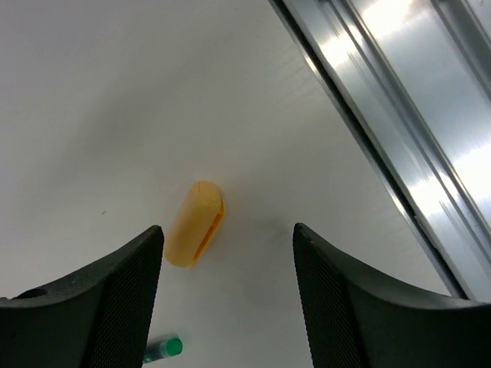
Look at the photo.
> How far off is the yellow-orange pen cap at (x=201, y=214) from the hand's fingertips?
0.016 m.
